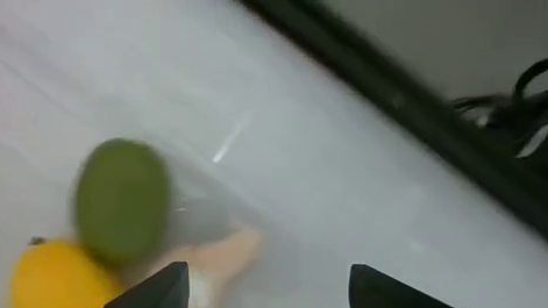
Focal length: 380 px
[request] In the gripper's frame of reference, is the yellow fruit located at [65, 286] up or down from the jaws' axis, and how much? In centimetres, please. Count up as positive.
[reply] -3.0
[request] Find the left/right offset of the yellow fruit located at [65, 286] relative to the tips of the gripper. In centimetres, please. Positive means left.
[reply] +8.3
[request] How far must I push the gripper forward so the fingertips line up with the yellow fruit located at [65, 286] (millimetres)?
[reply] 41
